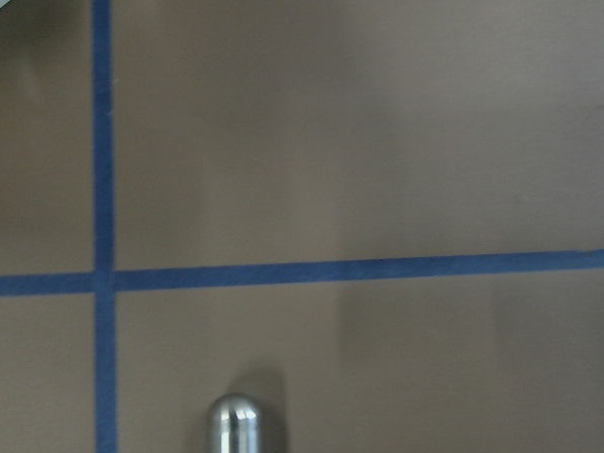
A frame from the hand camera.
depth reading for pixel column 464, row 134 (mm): 242
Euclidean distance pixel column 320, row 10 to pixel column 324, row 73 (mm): 36
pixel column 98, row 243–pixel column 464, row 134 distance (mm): 189
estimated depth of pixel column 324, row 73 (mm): 244
